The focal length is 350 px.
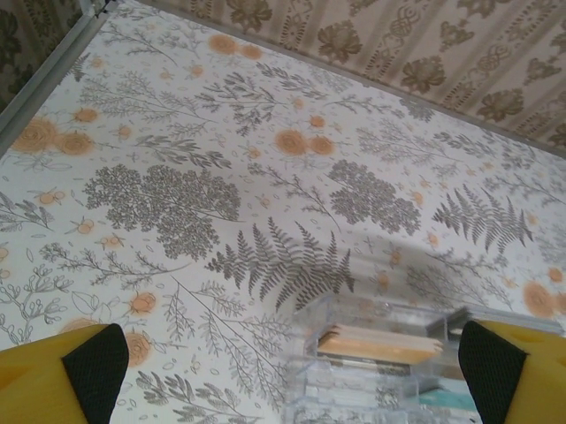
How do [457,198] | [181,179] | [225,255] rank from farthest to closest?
[457,198]
[181,179]
[225,255]

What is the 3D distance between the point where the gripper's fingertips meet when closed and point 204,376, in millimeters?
242

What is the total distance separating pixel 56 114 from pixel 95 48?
0.367ft

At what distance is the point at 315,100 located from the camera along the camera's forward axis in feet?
1.576

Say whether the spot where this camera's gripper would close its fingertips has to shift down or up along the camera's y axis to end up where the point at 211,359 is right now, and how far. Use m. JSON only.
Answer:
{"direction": "down", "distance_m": 0.097}

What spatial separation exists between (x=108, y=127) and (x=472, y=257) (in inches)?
18.13

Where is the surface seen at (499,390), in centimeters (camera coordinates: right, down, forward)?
(4.9, 4.1, 7.8)

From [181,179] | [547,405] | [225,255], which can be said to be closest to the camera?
[547,405]

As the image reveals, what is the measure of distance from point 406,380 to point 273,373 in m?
0.116

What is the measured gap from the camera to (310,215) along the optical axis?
1.301 ft

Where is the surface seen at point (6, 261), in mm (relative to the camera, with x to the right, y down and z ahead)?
(-245, 42, 298)

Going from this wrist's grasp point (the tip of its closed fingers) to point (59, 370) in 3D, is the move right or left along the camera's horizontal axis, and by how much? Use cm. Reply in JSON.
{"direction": "left", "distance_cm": 4.8}

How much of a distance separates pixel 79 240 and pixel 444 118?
0.519m

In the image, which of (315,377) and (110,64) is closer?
(315,377)

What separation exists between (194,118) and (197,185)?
3.68 inches

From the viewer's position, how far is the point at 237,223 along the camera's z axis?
1.210 feet

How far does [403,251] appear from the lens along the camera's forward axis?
1.336 feet

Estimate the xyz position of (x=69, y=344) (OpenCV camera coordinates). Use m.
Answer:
(-0.049, 0.030, 0.078)

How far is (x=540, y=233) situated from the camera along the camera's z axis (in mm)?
478

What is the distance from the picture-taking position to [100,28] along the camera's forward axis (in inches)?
17.45

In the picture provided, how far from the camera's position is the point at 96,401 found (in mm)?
82

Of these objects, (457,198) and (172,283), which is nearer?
(172,283)

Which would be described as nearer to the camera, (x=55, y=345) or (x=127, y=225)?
(x=55, y=345)

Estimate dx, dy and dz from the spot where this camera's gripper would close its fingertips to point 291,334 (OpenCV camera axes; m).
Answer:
(0.003, 0.083, 0.239)

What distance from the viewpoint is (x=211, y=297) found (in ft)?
1.078

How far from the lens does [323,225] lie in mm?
395

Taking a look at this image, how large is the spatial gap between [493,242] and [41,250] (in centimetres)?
51.4
